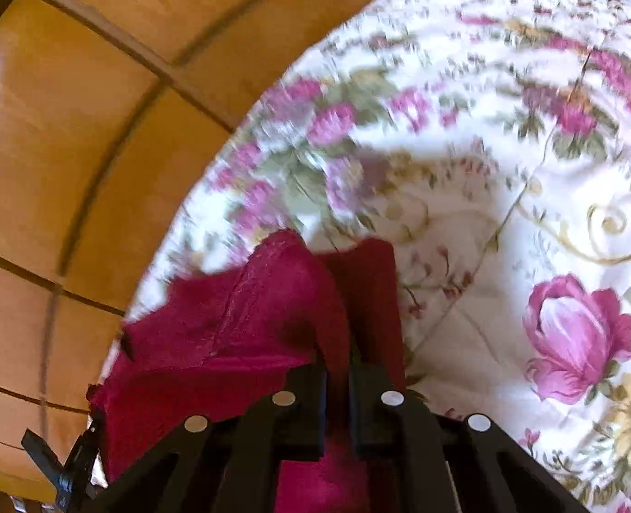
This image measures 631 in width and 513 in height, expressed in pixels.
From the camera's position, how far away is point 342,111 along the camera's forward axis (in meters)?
0.242

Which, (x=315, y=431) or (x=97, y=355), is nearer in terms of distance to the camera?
(x=315, y=431)

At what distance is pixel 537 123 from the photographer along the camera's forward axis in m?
0.129

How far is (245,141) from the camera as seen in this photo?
1.028ft

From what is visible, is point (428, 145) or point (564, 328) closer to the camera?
point (564, 328)

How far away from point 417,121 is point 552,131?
10.4 cm

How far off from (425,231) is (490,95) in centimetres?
13.1

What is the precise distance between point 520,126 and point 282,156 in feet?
0.694

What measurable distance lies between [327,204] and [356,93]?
0.427ft

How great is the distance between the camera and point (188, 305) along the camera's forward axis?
23.2 centimetres

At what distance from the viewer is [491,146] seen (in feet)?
0.479

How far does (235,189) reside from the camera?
286 mm

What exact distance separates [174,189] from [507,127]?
1.396ft

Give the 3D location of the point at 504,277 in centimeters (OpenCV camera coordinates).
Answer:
(9.1, 0.9, 11.5)

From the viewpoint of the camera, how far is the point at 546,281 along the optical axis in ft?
0.331

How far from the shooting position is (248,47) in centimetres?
32.2

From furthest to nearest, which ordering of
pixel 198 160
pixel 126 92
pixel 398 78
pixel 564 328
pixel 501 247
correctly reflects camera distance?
pixel 198 160, pixel 126 92, pixel 398 78, pixel 501 247, pixel 564 328

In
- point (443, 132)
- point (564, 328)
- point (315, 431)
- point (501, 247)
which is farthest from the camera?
point (443, 132)

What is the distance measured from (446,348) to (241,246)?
18.7 cm

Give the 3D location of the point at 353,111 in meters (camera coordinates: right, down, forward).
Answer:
(0.033, -0.135, 0.235)

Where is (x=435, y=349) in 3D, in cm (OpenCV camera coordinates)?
(5.7, 4.4, 12.1)

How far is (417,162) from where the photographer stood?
17.6cm
